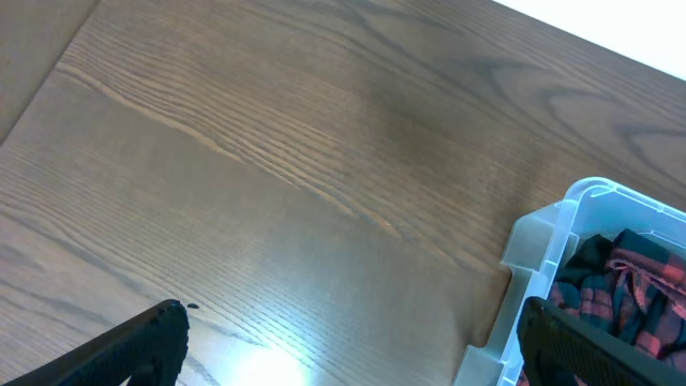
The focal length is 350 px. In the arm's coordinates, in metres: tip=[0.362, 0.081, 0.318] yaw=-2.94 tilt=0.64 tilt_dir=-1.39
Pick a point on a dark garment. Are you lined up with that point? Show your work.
Dark garment: pixel (617, 288)
Going straight down, the gripper lands at: (339, 272)
Offset right in the picture ≈ 0.267 m
Offset up in the picture ≈ -0.010 m
Picture right, in the arm's axes = (cos(yaw), sin(yaw)) = (cos(-2.94), sin(-2.94)) = (-0.980, -0.200)
Picture up, in the arm's axes = (-sin(yaw), cos(yaw)) = (0.200, -0.980)
Move = offset right × picture right + offset up × picture up = 0.267 × (-0.980, -0.200) + (-0.010) × (0.200, -0.980) = (-0.264, -0.044) m
New position = tip + move = (0.362, 0.081) + (-0.264, -0.044) = (0.098, 0.037) m
Distance to move = √((-0.264)² + (-0.044)²) = 0.268 m
Lined up (within 0.02 m)? 0.268 ≥ 0.02, so no
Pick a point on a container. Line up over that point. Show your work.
Container: pixel (604, 208)
Going straight down, the gripper lands at: (339, 272)
Offset right in the picture ≈ 0.250 m
Offset up in the picture ≈ 0.065 m
Picture right, in the arm's axes = (cos(yaw), sin(yaw)) = (cos(-2.94), sin(-2.94)) = (-0.980, -0.200)
Picture up, in the arm's axes = (-sin(yaw), cos(yaw)) = (0.200, -0.980)
Move = offset right × picture right + offset up × picture up = 0.250 × (-0.980, -0.200) + 0.065 × (0.200, -0.980) = (-0.232, -0.114) m
New position = tip + move = (0.362, 0.081) + (-0.232, -0.114) = (0.130, -0.033) m
Distance to move = √((-0.232)² + (-0.114)²) = 0.258 m
Already lined up (within 0.02 m)? 0.258 ≥ 0.02, so no
